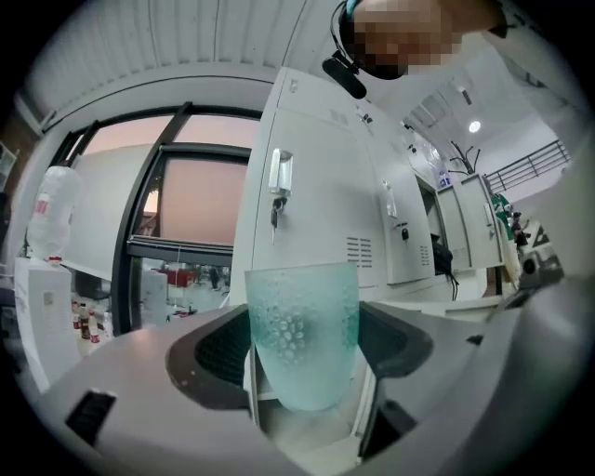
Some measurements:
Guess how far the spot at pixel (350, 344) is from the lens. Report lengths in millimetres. Maybe 74 millimetres.
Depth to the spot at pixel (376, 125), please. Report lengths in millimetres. 464 millimetres.
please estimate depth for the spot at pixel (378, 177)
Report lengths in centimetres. Looks like 35.6 centimetres.
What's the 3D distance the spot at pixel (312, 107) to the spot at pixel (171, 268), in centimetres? Close to 118.9 centimetres.
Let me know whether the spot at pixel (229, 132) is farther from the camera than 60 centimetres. yes
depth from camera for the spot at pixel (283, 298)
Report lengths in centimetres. 7.3 centimetres from the camera.
